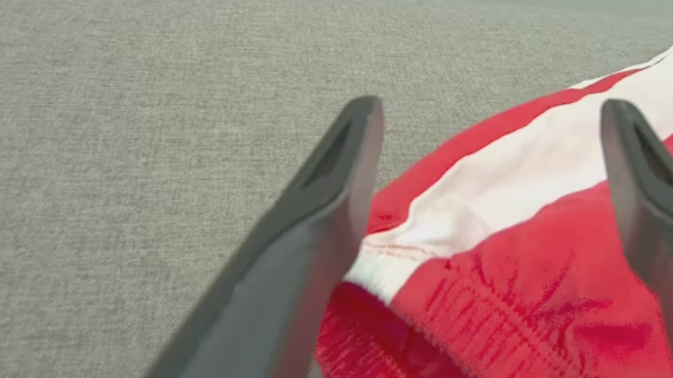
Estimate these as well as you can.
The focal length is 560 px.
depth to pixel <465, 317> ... 0.143 m
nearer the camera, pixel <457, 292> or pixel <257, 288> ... pixel <257, 288>
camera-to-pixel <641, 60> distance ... 0.297 m
